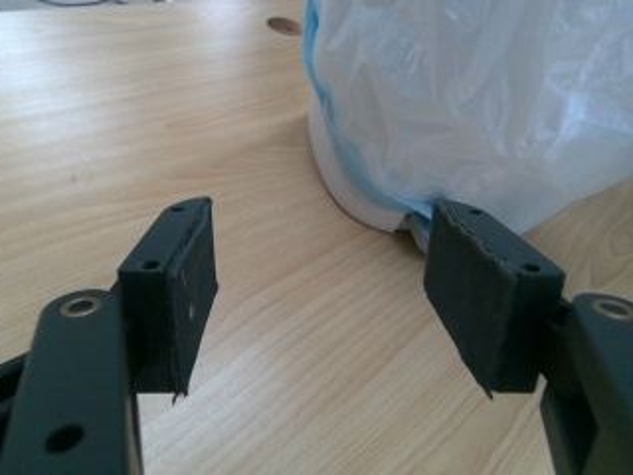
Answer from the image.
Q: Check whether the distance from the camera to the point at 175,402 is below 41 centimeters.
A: yes
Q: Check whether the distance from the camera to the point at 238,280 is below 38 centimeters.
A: yes
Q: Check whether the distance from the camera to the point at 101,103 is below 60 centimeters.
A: yes
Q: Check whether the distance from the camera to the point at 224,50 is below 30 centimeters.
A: no
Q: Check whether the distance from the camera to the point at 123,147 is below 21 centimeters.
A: no
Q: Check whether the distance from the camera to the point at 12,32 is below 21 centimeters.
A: no
